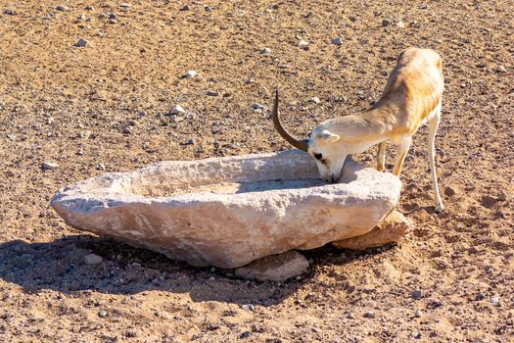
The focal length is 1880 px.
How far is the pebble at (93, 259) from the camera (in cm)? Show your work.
Endpoints: (84, 259), (103, 259)
Physical size: about 15.3 cm
Size in pixels = 103 - 84 = 19 px
Distance = focal length * physical size / size in pixels = 1880 * 15.3 / 19 = 1513.9 cm
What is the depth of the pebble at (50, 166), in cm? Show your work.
Endpoints: (41, 165), (58, 165)
Physical size: about 18.2 cm
Size in pixels = 58 - 41 = 17 px
Distance = focal length * physical size / size in pixels = 1880 * 18.2 / 17 = 2012.7 cm
